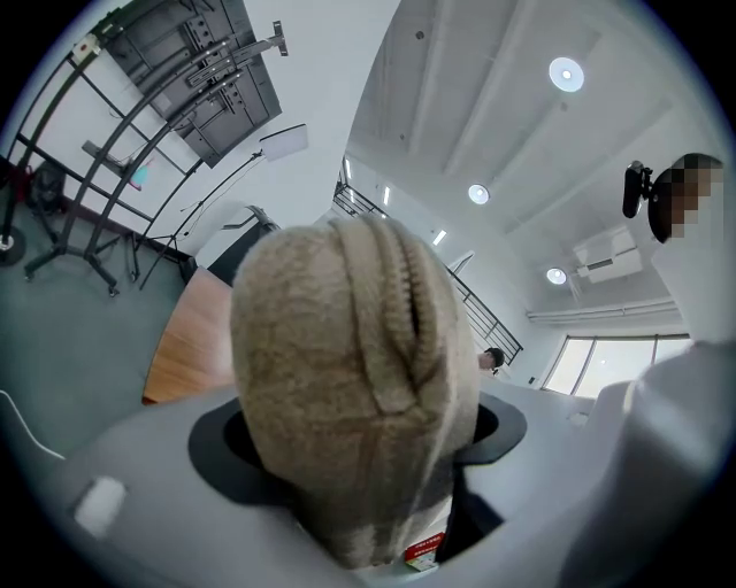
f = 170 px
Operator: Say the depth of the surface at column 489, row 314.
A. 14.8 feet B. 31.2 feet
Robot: A. 14.8 feet
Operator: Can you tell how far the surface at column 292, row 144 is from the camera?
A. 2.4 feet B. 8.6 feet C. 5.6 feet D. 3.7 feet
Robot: D. 3.7 feet
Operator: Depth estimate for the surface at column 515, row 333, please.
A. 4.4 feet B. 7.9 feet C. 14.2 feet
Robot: C. 14.2 feet
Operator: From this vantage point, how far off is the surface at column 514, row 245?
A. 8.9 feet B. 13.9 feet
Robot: B. 13.9 feet
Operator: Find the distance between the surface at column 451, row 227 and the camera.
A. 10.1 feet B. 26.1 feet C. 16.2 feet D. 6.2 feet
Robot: C. 16.2 feet
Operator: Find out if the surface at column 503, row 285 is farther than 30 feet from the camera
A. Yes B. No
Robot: B. No
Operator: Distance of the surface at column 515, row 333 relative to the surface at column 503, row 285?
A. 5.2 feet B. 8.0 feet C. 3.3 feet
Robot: A. 5.2 feet
